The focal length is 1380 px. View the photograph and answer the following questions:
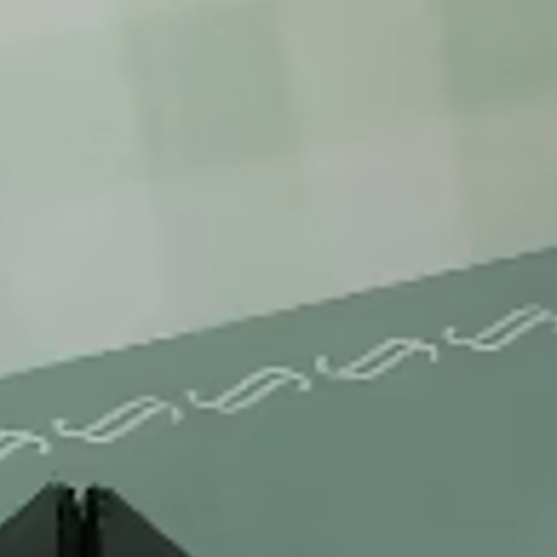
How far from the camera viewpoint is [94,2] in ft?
1.086

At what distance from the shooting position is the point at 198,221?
34.5 cm

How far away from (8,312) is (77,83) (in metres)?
0.059

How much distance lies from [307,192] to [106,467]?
86 mm

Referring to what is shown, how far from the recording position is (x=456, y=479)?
0.370 meters

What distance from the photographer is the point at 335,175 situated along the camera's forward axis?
351 millimetres

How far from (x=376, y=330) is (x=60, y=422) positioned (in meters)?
0.084

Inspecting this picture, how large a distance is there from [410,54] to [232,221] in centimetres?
6.0

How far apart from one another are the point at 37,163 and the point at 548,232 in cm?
13.2

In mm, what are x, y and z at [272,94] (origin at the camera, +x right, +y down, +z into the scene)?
(-2, -45, 344)

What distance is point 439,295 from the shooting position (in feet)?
1.188

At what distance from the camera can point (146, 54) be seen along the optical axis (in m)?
0.336

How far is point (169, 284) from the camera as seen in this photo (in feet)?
1.133

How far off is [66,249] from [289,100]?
0.066m

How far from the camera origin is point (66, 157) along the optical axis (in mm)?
335

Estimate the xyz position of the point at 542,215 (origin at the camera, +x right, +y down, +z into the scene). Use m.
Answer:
(0.067, -0.016, 0.365)

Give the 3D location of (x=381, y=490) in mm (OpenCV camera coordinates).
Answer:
(27, 56, 366)

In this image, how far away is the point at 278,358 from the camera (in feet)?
1.164
